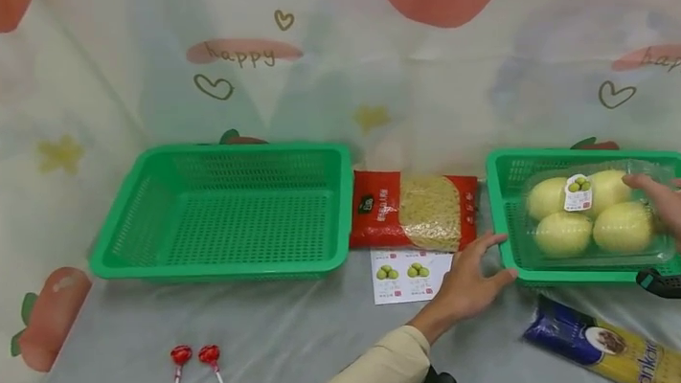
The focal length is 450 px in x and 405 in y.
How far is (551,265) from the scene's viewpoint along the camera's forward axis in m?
0.646

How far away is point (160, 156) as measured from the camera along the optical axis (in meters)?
0.783

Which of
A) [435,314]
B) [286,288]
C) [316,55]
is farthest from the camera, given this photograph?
[286,288]

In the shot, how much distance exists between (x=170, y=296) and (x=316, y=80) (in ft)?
1.402

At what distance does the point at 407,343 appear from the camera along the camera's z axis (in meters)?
0.447

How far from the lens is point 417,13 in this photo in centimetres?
55.5

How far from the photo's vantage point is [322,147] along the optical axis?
0.756 meters

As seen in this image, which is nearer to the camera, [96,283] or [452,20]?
[452,20]

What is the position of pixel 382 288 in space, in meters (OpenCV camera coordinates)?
(0.066, 0.166, 0.683)

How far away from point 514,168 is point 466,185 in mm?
87

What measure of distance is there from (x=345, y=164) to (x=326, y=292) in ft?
0.744

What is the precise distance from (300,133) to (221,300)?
326mm

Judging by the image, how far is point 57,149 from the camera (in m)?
0.702

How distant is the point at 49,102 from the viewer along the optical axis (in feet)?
2.197

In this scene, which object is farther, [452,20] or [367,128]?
[367,128]

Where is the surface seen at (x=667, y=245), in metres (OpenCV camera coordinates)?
(0.426, 0.078, 0.532)

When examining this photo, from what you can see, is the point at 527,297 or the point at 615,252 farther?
the point at 527,297

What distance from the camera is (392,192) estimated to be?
76.6 centimetres

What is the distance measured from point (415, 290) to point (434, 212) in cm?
14.7

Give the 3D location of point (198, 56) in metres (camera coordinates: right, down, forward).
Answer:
(-0.194, -0.208, 0.650)

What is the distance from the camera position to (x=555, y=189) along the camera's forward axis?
2.105 ft

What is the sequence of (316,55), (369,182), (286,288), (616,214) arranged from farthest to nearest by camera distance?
(369,182), (286,288), (316,55), (616,214)

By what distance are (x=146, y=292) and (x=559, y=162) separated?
693 mm
